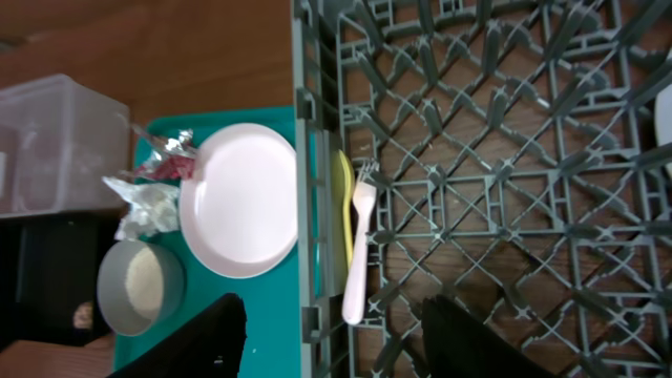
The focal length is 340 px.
[request] How far away does the red wrapper sit from the point where this was shot, in cm? Don't guess: give "skip" if it isn't shown.
[reply] Roughly 42.8 cm
[request] Any idea how far the surface at x=581, y=67 is from the small brown scrap at x=85, y=314, in cm? Don't guess: give "skip" if it isn't shown.
[reply] Roughly 67.1 cm
[request] Please tell me the depth of the white fork as seen from the camera. Report lengths in cm. Don't guess: give "skip" if it isn't shown.
[reply] Roughly 33.1 cm
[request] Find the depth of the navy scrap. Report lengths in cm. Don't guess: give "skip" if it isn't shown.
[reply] skip
